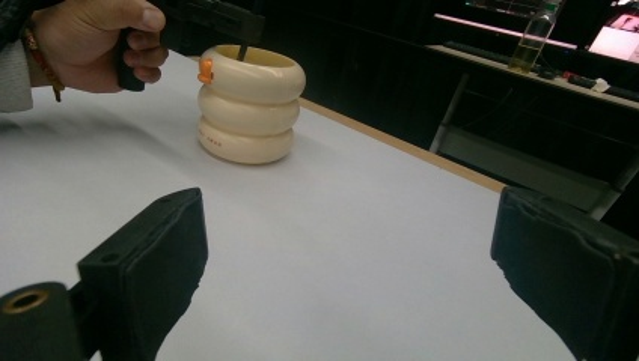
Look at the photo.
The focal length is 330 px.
**distance from camera to pixel (404, 131)? Report lengths in centimeters. Return JSON.**
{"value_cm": 175.3}

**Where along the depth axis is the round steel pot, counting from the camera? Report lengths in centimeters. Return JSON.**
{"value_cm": null}

**Find a pot. Give the pixel, then the depth in centimeters. Return JSON.**
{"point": [249, 113], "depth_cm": 30.0}

**Give me the range from the camera to pixel (461, 151). Report lengths in centimeters. Return JSON.**
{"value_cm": 166.8}

